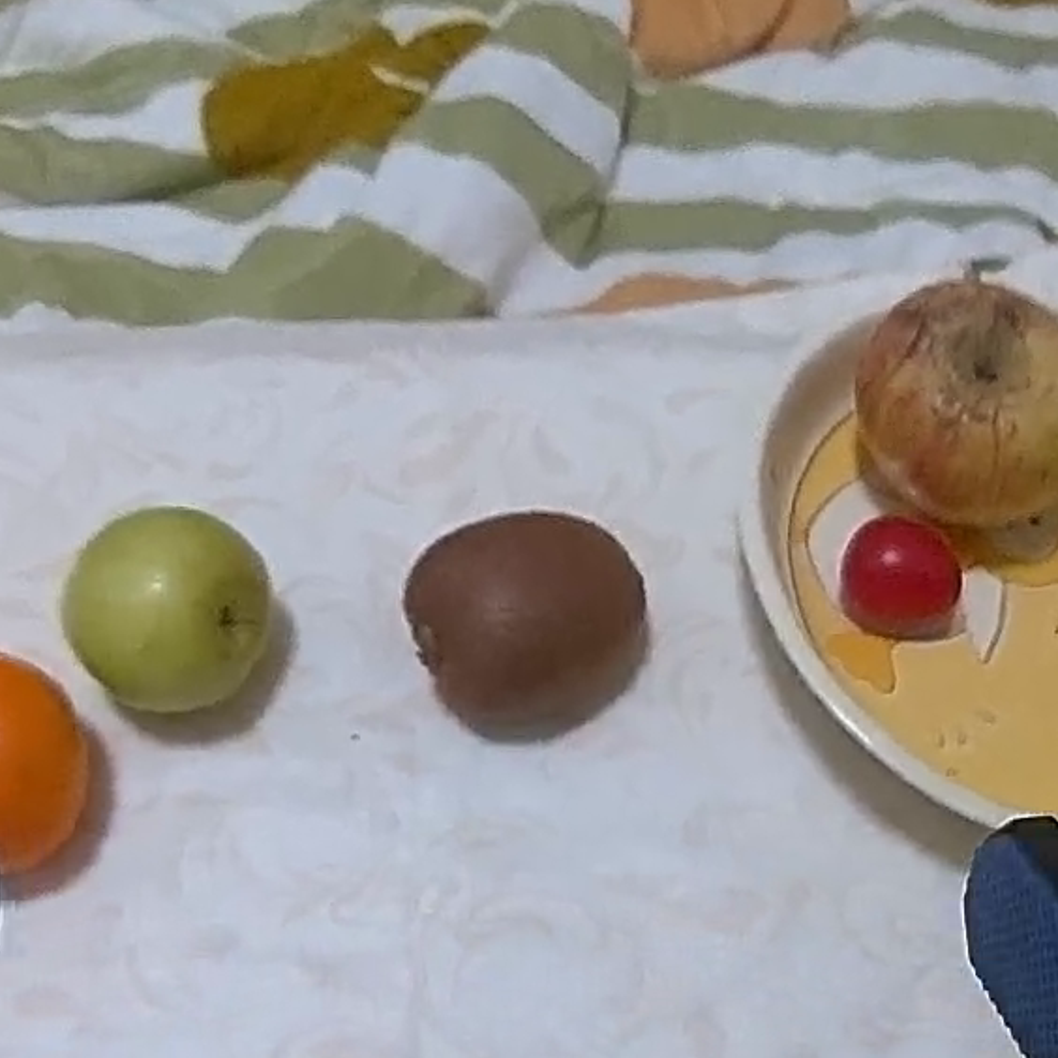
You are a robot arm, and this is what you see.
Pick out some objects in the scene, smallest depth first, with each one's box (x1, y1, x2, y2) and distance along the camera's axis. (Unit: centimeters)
1. green apple: [62, 506, 274, 713], 27.6 cm
2. brown kiwi: [403, 512, 647, 732], 28.4 cm
3. small red tomato: [839, 516, 962, 640], 30.1 cm

